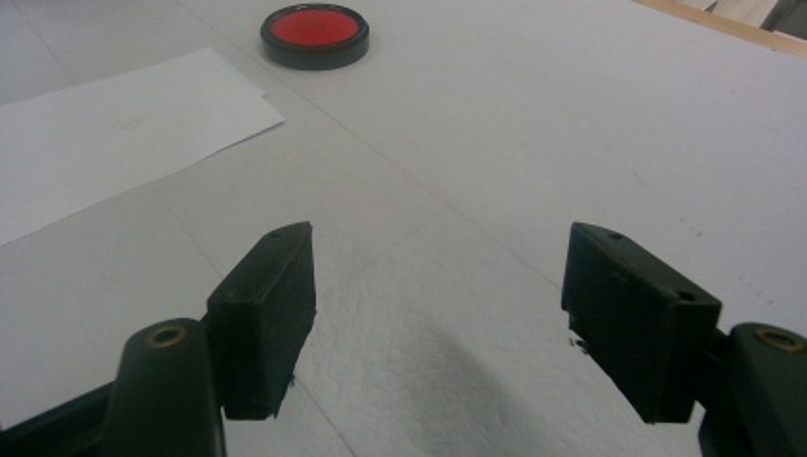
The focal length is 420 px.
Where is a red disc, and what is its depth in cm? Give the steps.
Location: (309, 27)
Opposite edges: (273, 27), (358, 27)
Apparent span = 358 − 273 = 85 px
True span ≈ 5.5 cm
Depth = focal length × true span ÷ apparent span = 420 × 5.5 ÷ 85 = 27.2 cm
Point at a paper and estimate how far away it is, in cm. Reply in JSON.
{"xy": [101, 136], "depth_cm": 20.3}
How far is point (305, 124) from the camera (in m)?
0.216
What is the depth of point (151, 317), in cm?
14.1
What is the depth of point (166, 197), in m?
0.178
